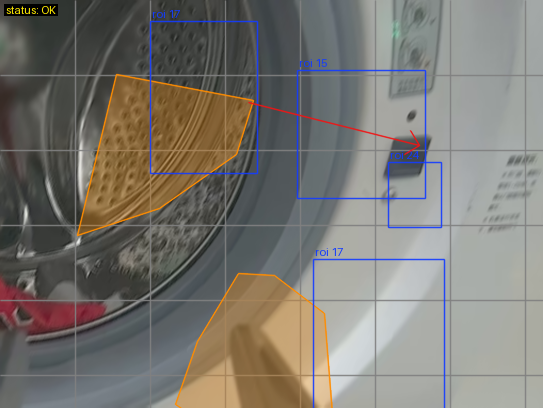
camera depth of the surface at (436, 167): 29.2 centimetres.
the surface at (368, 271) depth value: 31.1 centimetres.
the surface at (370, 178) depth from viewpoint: 28.0 centimetres.
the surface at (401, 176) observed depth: 28.9 centimetres.
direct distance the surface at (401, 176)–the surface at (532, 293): 90.1 centimetres.
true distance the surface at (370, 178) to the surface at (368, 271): 5.8 centimetres.
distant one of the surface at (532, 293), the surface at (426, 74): The surface at (532, 293).
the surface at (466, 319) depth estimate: 34.7 centimetres.
